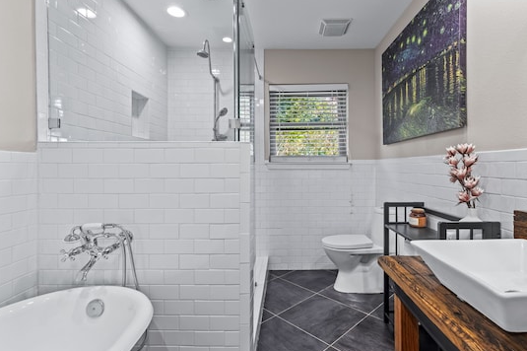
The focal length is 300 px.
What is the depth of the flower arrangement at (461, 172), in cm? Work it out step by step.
Endpoints: (457, 144), (474, 208)
Physical span ≈ 36.2 cm
Span in pixels = √((474 - 457)² + (208 - 144)²) = 66 px
Depth = focal length × physical span / span in pixels = 300 × 36.2 / 66 = 164.5 cm
